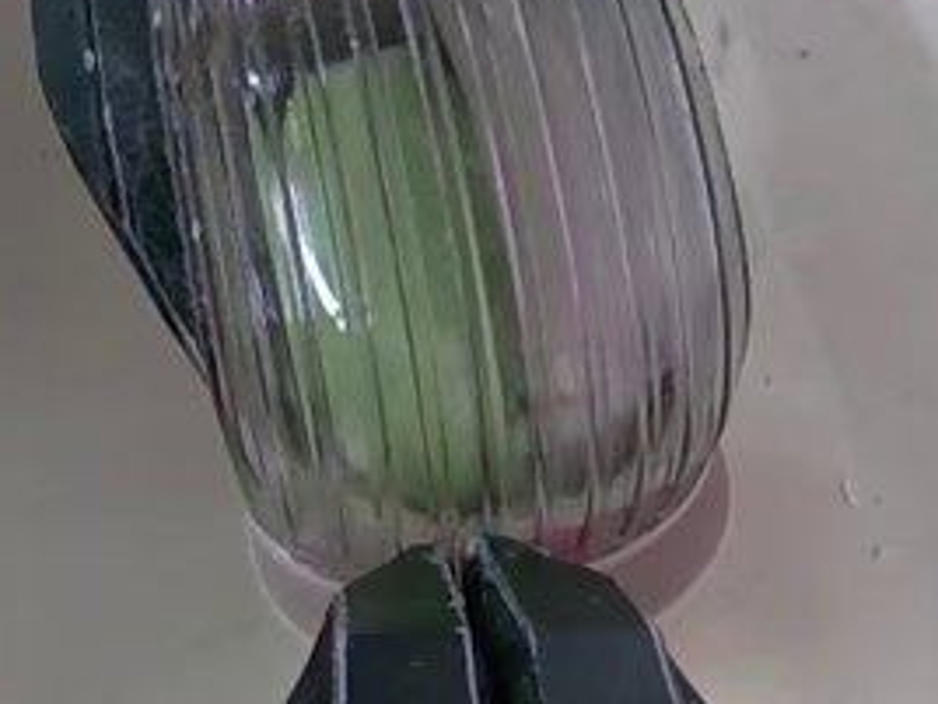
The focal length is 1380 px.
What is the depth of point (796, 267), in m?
0.21
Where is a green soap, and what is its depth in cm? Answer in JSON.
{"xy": [376, 246], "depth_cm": 11.1}
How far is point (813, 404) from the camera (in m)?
0.20
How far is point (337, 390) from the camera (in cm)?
11.4
